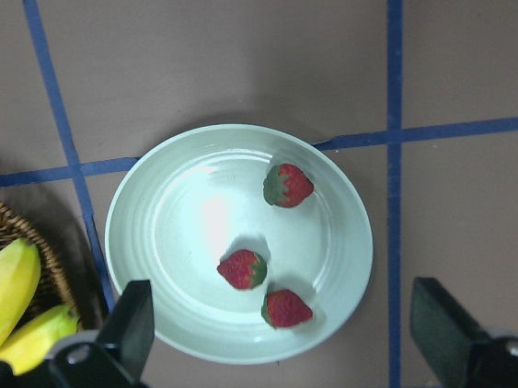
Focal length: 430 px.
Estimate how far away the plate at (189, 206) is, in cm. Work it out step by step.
Actual size ≈ 19.3 cm
Edge pixels: (105, 244), (372, 244)
Apparent size = 372 − 105 = 267 px
Distance from the camera = focal length × actual size ÷ apparent size = 430 × 19.3 ÷ 267 = 31.1 cm
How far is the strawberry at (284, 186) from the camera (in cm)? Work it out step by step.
Actual size ≈ 2.9 cm
Edge pixels: (270, 171), (300, 202)
Apparent size = √((300 − 270)² + (202 − 171)²) = 43 px
Distance from the camera = focal length × actual size ÷ apparent size = 430 × 2.9 ÷ 43 = 29.0 cm
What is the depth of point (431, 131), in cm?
30.2
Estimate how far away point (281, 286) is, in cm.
34.5
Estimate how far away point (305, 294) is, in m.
0.343
